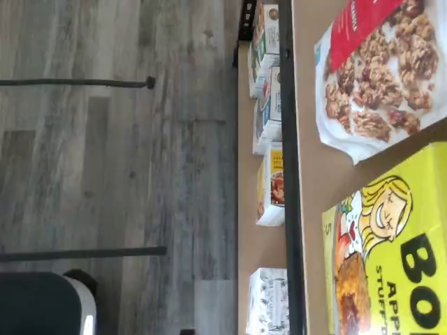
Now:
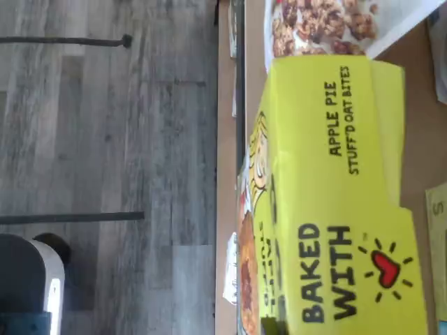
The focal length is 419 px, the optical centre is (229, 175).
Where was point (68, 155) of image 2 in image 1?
[94, 191]
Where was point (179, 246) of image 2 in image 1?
[200, 281]
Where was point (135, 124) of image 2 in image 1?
[158, 161]
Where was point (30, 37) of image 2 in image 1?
[59, 79]
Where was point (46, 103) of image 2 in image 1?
[73, 142]
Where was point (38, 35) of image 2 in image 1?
[66, 77]
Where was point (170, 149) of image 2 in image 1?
[192, 185]
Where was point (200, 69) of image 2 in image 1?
[219, 108]
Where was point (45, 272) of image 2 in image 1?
[81, 309]
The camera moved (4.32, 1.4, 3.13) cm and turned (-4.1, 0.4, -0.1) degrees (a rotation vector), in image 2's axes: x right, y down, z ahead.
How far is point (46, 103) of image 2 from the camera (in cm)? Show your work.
Same point in image 1: (73, 142)
Lens distortion: small
With the camera's turn undone = (73, 142) rotated by (4.1, -0.4, 0.1) degrees = (68, 111)
Disparity in x = 68 - 46 = 22 px
Pixels from centre = 68 - 229 = -161 px
Depth = (focal length * move right - pixels from centre * move ahead) / disparity = (419 * 4.32 - (-161) * 3.13) / 22 = (1810.08 - (-503.93)) / 22 = 2314.01 / 22 = 105.2 cm
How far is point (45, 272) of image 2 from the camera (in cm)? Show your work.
Same point in image 1: (81, 309)
Lens distortion: small
With the camera's turn undone = (81, 309) rotated by (4.1, -0.4, 0.1) degrees = (80, 277)
Disparity in x = 80 - 45 = 35 px
Pixels from centre = 80 - 229 = -149 px
Depth = (focal length * move right - pixels from centre * move ahead) / disparity = (419 * 4.32 - (-149) * 3.13) / 35 = (1810.08 - (-466.37)) / 35 = 2276.45 / 35 = 65.0 cm
